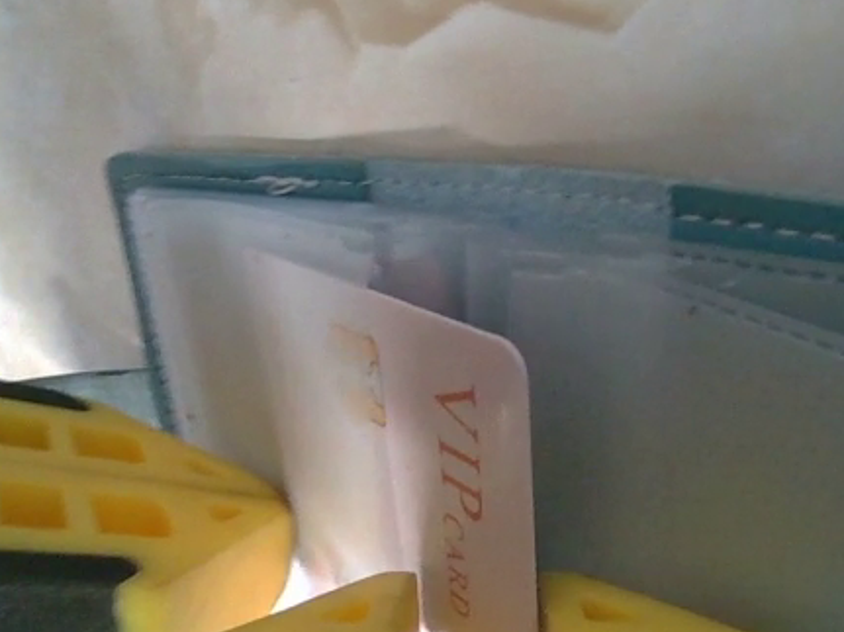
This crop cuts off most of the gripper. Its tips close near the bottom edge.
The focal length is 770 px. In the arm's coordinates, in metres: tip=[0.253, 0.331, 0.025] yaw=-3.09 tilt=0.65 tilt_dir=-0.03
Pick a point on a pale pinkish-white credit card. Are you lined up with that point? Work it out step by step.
Pale pinkish-white credit card: pixel (396, 406)
Going straight down, the gripper lands at: (477, 608)
Error right in the picture ≈ -0.014 m
Error up in the picture ≈ 0.023 m
Picture right, in the arm's axes = (cos(yaw), sin(yaw)) = (cos(-3.09), sin(-3.09)) = (-0.999, -0.052)
Picture up, in the arm's axes = (-sin(yaw), cos(yaw)) = (0.052, -0.999)
Move = error right × picture right + error up × picture up = -0.014 × (-0.999, -0.052) + 0.023 × (0.052, -0.999) = (0.015, -0.022) m
New position = tip + move = (0.253, 0.331) + (0.015, -0.022) = (0.268, 0.309) m
Distance to move = √(0.015² + (-0.022)²) = 0.027 m
Lined up (within 0.02 m)? 0.027 ≥ 0.02, so no
